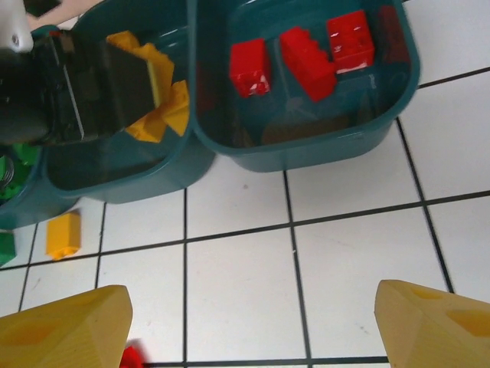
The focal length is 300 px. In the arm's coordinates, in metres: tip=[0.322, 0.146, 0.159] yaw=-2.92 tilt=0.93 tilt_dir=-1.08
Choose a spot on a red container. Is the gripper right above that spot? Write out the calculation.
Red container: pixel (306, 157)
Spot straight below the gripper: (319, 311)
Gap right in the picture ≈ 0.008 m (measured in the arm's xy plane; from this camera angle, the point appears left of the landing spot)
Gap up in the picture ≈ 0.107 m
Picture right, in the arm's axes = (cos(yaw), sin(yaw)) = (cos(-2.92), sin(-2.92)) = (-0.976, -0.220)
Picture up, in the arm's axes = (-sin(yaw), cos(yaw)) = (0.220, -0.976)
Move = gap right × picture right + gap up × picture up = 0.008 × (-0.976, -0.220) + 0.107 × (0.220, -0.976) = (0.016, -0.106) m
Target = tip + move = (0.322, 0.146) + (0.016, -0.106) = (0.338, 0.040) m
Length of the move = √(0.016² + (-0.106)²) = 0.107 m
Lined up (within 0.02 m)? 0.107 ≥ 0.02, so no
